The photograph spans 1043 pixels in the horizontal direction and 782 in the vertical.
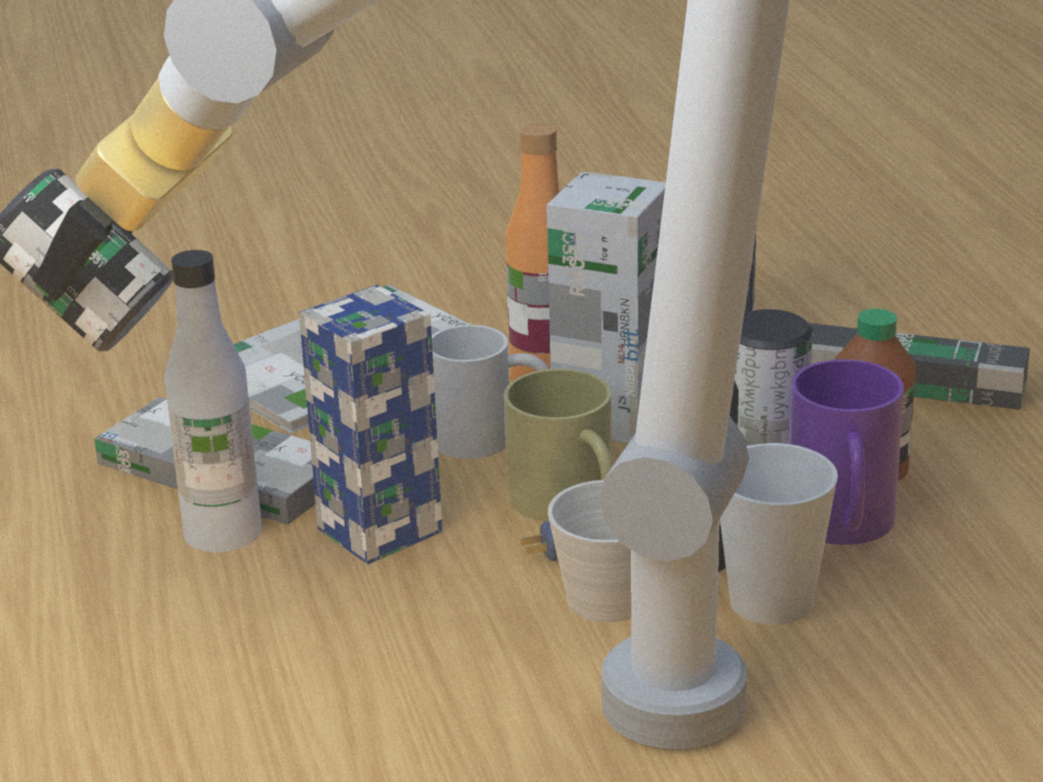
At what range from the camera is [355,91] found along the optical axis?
2.481 metres

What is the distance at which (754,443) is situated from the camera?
5.389 ft

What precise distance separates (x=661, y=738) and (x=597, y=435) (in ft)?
0.952

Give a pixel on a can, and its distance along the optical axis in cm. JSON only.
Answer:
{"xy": [103, 277], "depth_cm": 138.2}

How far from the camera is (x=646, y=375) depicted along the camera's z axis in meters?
1.269

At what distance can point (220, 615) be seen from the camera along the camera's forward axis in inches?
59.55

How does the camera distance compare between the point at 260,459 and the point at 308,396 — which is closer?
the point at 308,396

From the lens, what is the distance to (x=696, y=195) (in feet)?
3.901

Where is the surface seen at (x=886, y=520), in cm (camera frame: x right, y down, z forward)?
(27.4, 9.7, 157.6)

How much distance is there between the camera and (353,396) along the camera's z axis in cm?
150.0

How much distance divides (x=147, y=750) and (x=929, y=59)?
4.933 ft

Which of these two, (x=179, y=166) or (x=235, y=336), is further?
(x=235, y=336)

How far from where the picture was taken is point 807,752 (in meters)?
1.353

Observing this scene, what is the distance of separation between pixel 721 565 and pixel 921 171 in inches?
31.81

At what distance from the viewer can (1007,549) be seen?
1560 mm

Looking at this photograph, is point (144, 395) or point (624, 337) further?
point (144, 395)

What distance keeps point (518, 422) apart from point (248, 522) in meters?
0.219

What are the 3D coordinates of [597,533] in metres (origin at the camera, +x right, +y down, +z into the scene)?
(0.055, 0.104, 1.528)

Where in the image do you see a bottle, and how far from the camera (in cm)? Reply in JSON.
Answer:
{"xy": [209, 416], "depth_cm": 153.4}
